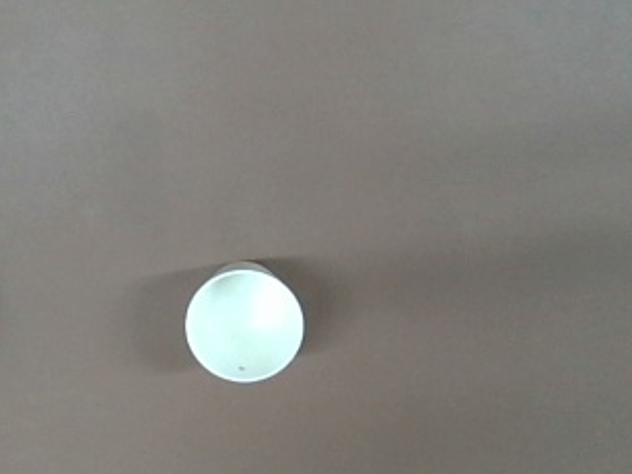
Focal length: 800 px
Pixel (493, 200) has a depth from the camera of sixty-two centimetres.
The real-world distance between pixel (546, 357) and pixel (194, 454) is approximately twenty-nine centimetres.
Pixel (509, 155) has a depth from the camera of sixty-one centimetres.
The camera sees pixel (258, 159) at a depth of fifty-nine centimetres.
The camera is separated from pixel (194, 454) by sixty-two centimetres.
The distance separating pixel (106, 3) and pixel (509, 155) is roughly thirty-two centimetres.
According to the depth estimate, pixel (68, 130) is fifty-seven centimetres from the camera.
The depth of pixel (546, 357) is sixty-four centimetres.
